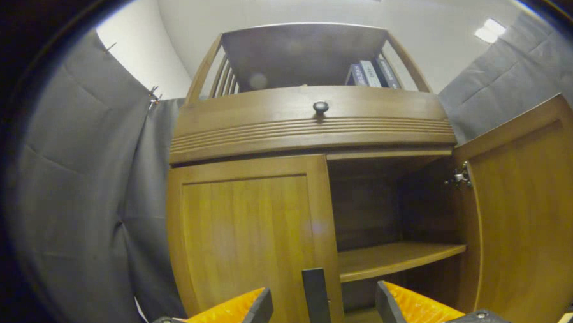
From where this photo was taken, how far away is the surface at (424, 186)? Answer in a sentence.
Relative to the camera, the surface at (424, 186) sits at a depth of 0.450 metres.

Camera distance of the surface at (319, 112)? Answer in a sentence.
Seen from the camera, the surface at (319, 112) lies at a depth of 0.359 metres.

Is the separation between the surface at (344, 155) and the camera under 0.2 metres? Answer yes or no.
no

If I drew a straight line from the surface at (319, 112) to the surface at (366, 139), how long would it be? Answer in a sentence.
Between the surface at (319, 112) and the surface at (366, 139), the distance is 0.102 metres.

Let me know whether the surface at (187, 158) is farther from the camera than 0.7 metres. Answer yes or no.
no

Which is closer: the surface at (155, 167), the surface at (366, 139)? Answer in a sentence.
Between the surface at (155, 167) and the surface at (366, 139), the one closer to the camera is the surface at (366, 139).

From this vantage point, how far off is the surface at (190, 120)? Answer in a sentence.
Measured from the camera, the surface at (190, 120) is 0.394 metres away.

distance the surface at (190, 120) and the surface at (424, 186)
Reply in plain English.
Straight-line distance, the surface at (190, 120) to the surface at (424, 186): 0.595 metres.

